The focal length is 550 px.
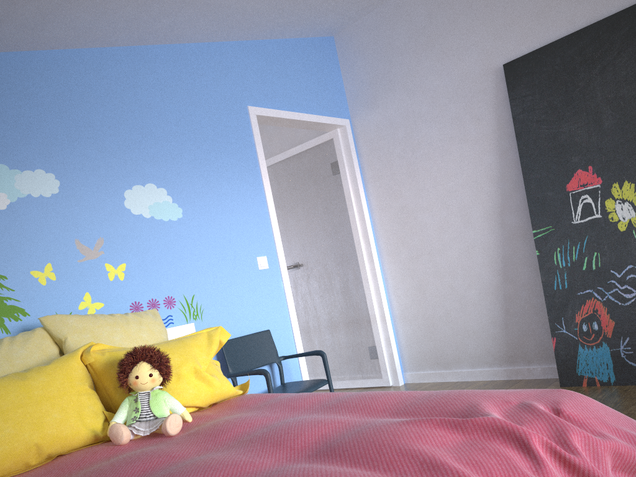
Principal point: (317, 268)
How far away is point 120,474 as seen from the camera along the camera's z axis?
1453 millimetres

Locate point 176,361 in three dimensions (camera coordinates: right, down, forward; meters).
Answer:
(-0.55, 0.37, 2.16)

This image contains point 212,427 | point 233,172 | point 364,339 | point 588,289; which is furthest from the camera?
point 364,339

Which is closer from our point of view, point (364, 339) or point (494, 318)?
point (494, 318)

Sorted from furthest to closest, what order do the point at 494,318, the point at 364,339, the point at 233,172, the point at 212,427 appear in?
the point at 364,339, the point at 494,318, the point at 233,172, the point at 212,427

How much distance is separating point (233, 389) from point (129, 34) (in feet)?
6.45

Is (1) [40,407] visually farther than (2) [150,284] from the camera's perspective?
No

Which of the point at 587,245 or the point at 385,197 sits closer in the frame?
the point at 587,245

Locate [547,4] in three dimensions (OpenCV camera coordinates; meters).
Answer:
(1.37, -1.58, 3.29)

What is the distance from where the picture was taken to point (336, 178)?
4.42 meters

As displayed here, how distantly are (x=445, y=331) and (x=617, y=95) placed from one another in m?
1.87

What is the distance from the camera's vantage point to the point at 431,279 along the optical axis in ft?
13.3

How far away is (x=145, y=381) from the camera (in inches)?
76.2

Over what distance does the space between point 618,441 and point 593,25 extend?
2678mm

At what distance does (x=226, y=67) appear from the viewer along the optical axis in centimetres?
356

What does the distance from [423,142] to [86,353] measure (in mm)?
2800

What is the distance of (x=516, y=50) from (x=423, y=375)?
234cm

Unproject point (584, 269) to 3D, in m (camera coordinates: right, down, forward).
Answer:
(1.53, 0.01, 3.15)

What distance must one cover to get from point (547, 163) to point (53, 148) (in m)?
2.73

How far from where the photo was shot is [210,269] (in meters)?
3.20

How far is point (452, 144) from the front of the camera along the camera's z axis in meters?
3.81

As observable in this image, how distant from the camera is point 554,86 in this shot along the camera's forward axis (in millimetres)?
3256

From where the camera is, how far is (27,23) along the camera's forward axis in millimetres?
2407
